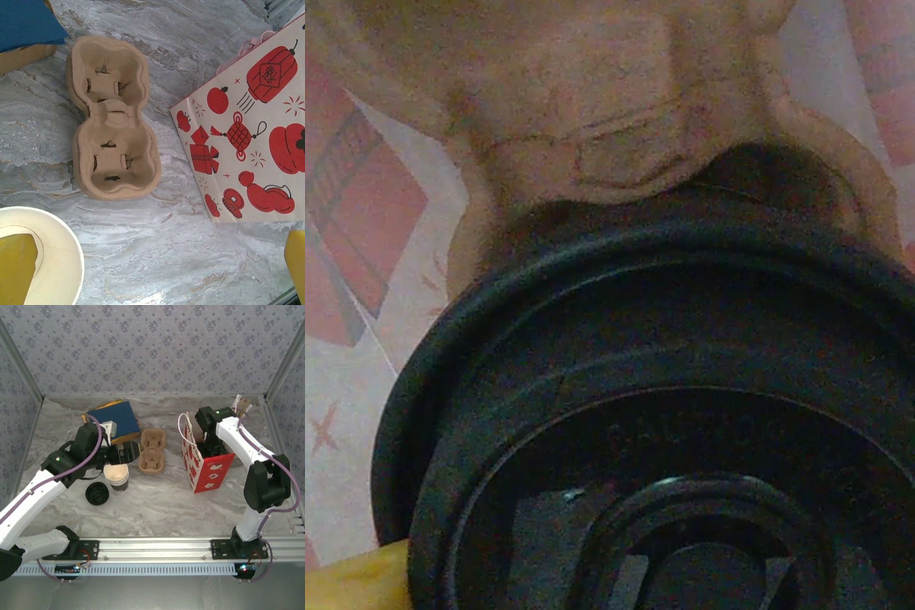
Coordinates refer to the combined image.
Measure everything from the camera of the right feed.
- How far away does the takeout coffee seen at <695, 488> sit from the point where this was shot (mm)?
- The depth is 66 millimeters.
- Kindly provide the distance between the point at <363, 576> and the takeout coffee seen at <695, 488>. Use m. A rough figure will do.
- Looks like 0.04 meters.
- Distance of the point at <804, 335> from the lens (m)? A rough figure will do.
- 0.07 meters or so.
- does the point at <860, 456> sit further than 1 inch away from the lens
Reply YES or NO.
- YES
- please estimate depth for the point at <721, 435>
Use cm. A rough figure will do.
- The camera is 7 centimeters from the point at <721, 435>.
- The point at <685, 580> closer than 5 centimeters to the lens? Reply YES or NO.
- NO
